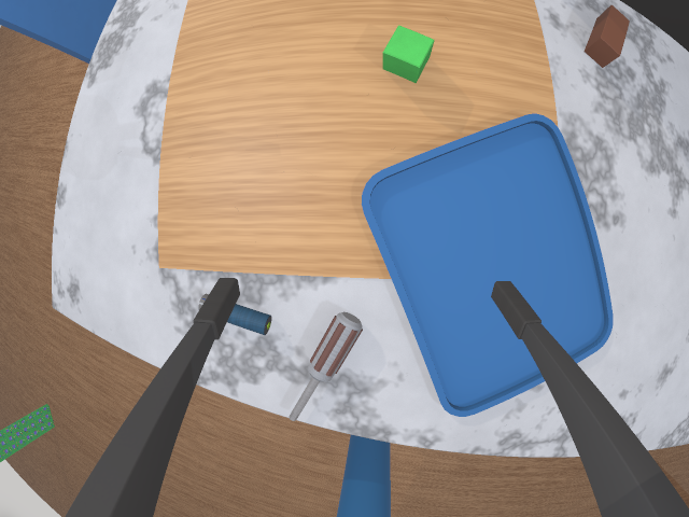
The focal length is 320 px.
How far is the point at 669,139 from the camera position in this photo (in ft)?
0.66

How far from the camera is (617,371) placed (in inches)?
9.35

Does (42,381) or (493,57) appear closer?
(493,57)

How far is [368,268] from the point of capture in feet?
0.83

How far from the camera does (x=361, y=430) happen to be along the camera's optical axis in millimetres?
273

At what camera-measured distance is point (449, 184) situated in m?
0.24

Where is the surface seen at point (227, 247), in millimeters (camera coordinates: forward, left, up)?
(266, 103, 10)

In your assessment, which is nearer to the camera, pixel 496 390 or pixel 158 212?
pixel 496 390

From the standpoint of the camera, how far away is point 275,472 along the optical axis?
128.2cm

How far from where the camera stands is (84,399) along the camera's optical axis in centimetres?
141.6

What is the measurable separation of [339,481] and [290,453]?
0.914 ft

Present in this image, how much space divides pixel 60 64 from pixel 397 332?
8.256 feet

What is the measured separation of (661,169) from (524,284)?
0.22m

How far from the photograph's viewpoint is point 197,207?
0.871 feet

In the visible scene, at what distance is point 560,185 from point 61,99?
234.5cm

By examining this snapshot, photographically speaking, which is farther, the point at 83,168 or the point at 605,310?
the point at 83,168

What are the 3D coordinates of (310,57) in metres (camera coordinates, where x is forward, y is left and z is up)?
(0.240, 0.030, 0.177)
